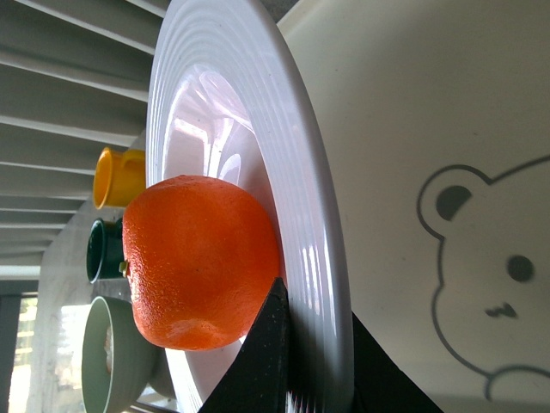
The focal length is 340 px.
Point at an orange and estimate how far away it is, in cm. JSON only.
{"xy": [201, 249], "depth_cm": 11.7}
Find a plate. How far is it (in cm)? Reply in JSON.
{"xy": [232, 116], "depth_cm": 15.3}
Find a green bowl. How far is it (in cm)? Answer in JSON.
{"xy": [115, 314], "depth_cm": 36.0}
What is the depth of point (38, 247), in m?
1.10
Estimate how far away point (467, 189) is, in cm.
15.3
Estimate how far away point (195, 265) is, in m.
0.12
